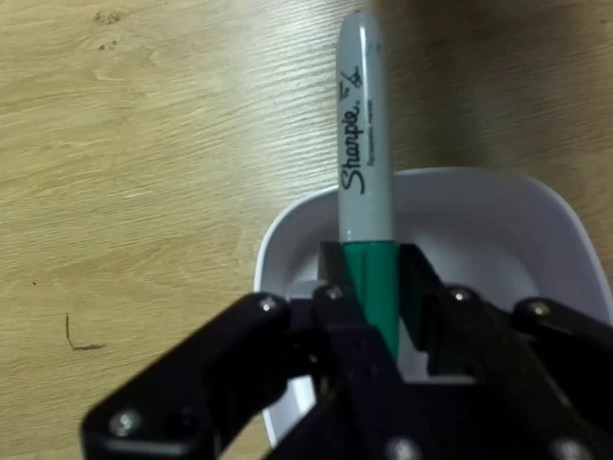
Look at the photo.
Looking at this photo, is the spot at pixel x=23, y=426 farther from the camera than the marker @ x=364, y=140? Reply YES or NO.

YES.

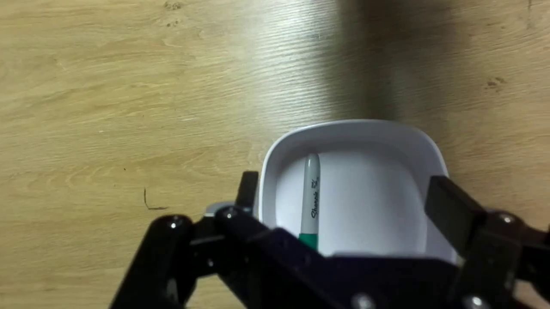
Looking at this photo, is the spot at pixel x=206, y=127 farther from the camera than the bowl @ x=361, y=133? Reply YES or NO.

YES.

